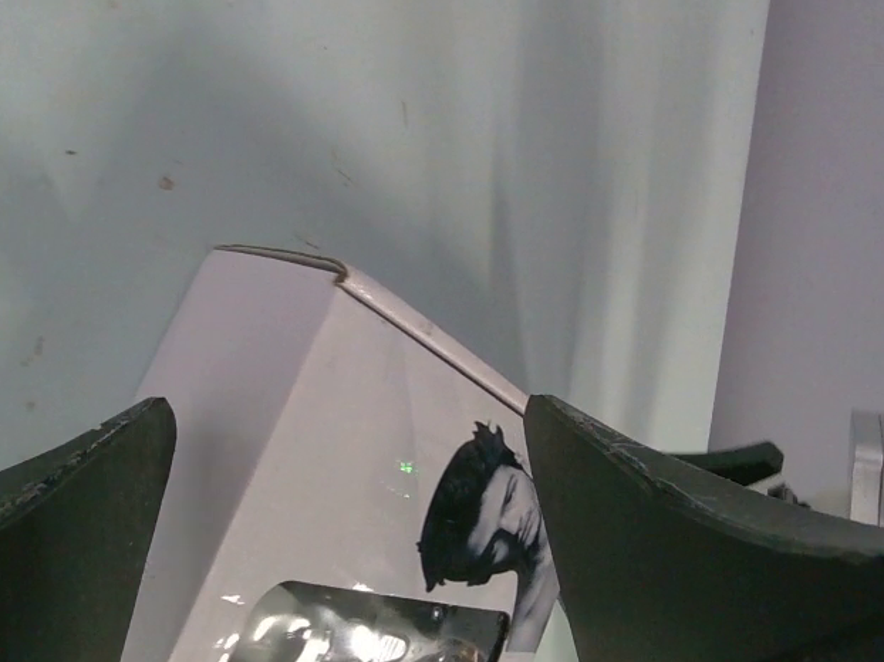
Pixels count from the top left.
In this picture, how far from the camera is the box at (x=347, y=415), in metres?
0.147
